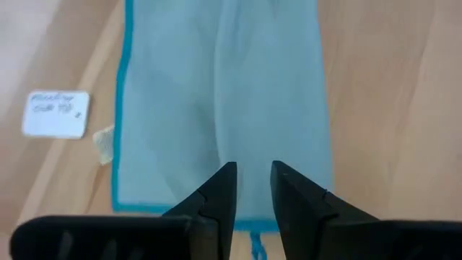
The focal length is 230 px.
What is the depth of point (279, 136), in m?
0.159
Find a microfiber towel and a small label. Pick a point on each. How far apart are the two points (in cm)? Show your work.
Microfiber towel: at (224, 101), depth ≈ 16.4 cm
Small label: at (55, 114), depth ≈ 17.5 cm
Gap in the image plane ≈ 12.9 cm
Depth gap = 17.5 - 16.4 = 1.1 cm
Distance = √(gap in the image plane² + depth gap²) = √(12.9² + 1.1²) = 12.9 cm
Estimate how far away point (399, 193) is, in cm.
14.5
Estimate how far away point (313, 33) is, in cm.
17.0
